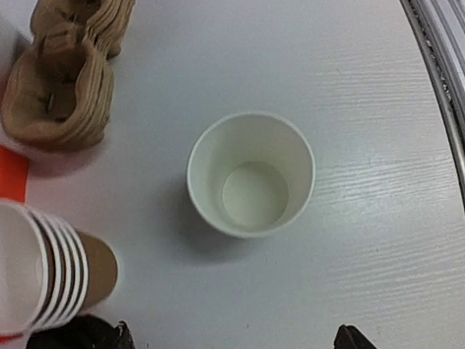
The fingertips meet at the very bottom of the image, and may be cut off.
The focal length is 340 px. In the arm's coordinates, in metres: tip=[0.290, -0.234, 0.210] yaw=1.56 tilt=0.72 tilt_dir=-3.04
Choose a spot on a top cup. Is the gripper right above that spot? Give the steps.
Top cup: pixel (250, 174)
Where the gripper would land: (260, 292)
Gap right in the image: about -0.008 m
Gap up in the image: about 0.111 m
Image right, in the arm's axes = (cos(yaw), sin(yaw)) = (cos(1.56), sin(1.56)) = (0.011, 1.000)
Image up, in the arm's axes = (-sin(yaw), cos(yaw)) = (-1.000, 0.011)
Move = gap right * image right + gap up * image up = -0.008 * (0.011, 1.000) + 0.111 * (-1.000, 0.011) = (-0.111, -0.007) m
New position = tip + move = (0.290, -0.234) + (-0.111, -0.007) = (0.179, -0.241) m
Length of the move = sqrt((-0.111)^2 + (-0.007)^2) = 0.111 m
Lined up (within 0.02 m)? 0.111 >= 0.02, so no
